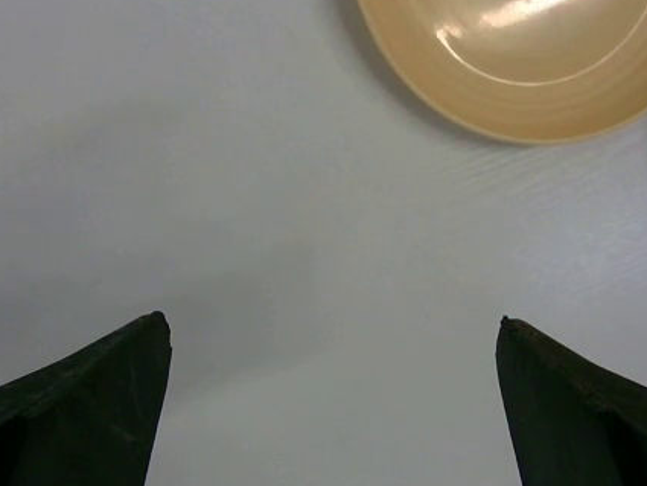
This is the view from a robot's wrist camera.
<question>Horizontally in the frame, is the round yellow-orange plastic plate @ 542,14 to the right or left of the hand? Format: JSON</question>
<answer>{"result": "right"}</answer>
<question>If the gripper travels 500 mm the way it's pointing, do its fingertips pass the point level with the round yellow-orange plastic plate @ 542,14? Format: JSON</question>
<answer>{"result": true}</answer>
